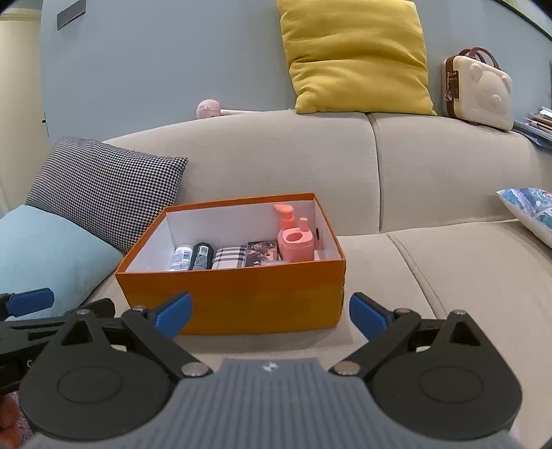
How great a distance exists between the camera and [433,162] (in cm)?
56.7

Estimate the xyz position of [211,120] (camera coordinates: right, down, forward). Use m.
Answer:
(-0.173, -0.298, 0.609)

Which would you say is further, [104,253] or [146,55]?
[146,55]

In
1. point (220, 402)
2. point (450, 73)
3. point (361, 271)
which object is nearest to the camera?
point (220, 402)

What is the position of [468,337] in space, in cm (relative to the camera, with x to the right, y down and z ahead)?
(6.7, 3.6, 6.7)

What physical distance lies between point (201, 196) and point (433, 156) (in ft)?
1.966

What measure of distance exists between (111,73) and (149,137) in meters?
0.358

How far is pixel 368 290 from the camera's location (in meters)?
0.407

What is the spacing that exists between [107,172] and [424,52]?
912mm

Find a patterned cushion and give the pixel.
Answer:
(531, 210)

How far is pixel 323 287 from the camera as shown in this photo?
0.301m

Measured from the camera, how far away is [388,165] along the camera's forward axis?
580mm

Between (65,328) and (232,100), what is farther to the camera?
(232,100)

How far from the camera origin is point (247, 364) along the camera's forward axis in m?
0.059

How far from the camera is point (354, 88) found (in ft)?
1.815

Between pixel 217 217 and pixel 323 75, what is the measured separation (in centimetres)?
44.3

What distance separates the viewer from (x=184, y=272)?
0.938 ft

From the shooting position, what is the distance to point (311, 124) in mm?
583
